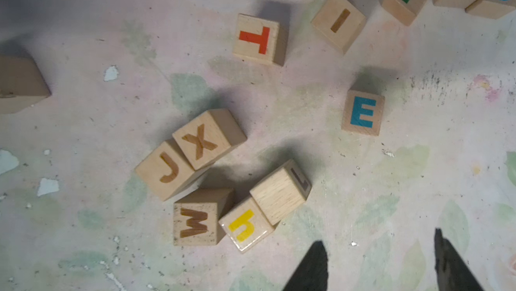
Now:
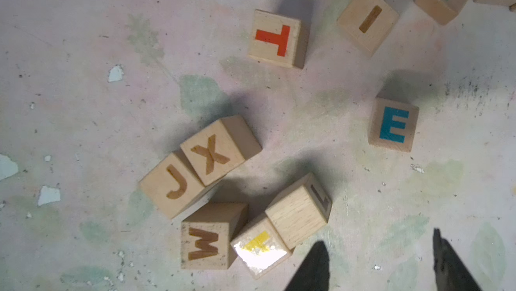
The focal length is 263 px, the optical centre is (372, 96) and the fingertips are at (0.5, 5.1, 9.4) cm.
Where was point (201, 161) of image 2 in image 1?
[191, 148]
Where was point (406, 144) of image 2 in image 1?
[374, 129]
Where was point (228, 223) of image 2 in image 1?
[216, 203]
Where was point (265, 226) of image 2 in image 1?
[250, 205]
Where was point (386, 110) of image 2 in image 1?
[356, 99]
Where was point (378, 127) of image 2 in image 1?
[349, 114]
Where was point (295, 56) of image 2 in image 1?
[275, 54]
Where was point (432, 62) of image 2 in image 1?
[399, 58]
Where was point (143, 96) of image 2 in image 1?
[137, 93]
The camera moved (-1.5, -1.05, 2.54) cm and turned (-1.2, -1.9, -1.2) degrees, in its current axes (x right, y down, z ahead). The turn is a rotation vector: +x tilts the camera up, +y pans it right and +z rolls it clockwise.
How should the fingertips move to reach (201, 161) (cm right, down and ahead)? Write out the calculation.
Match in image 1: (191, 148)
Lens distortion: small
Corrected for the turn = (191, 148) rotated by (1.2, 1.9, 1.2) degrees = (203, 138)
Parallax in y = 138 − 161 = -23 px
Pixels from centre = 138 − 96 = 42 px
Depth = (focal length × move down − pixels from centre × move ahead) ÷ parallax = (263 × (-1.05) − 42 × 2.54) ÷ (-23) = (-276.15 − 106.68) ÷ (-23) = -382.83 ÷ (-23) = 16.6 cm
Right of the camera ≈ -10.7 cm
Down from the camera ≈ 3.9 cm
From the fingertips = (right, down, depth) − fingertips = (-10.7, 3.9, 16.6) − (0.5, 5.1, 9.4) = (-11.2, -1.2, 7.2) cm
Would closing now pinch that exact spot? no
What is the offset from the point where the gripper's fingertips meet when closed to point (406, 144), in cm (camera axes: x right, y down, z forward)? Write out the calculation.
Match in image 1: (374, 129)
Lens distortion: small
Corrected for the turn = (374, 129) rotated by (1.2, 1.9, 1.2) degrees = (382, 124)
Parallax in x = 382 − 406 = -24 px
Pixels from centre = 382 − 372 = 10 px
Depth = (focal length × move right − pixels from centre × move ahead) ÷ parallax = (263 × (-1.5) − 10 × 2.54) ÷ (-24) = (-394.5 − 25.4) ÷ (-24) = -419.9 ÷ (-24) = 17.5 cm
Right of the camera ≈ 2.3 cm
Down from the camera ≈ 3.0 cm
From the fingertips = (right, down, depth) − fingertips = (2.3, 3.0, 17.5) − (0.5, 5.1, 9.4) = (1.8, -2.1, 8.1) cm
Would closing now pinch that exact spot? no
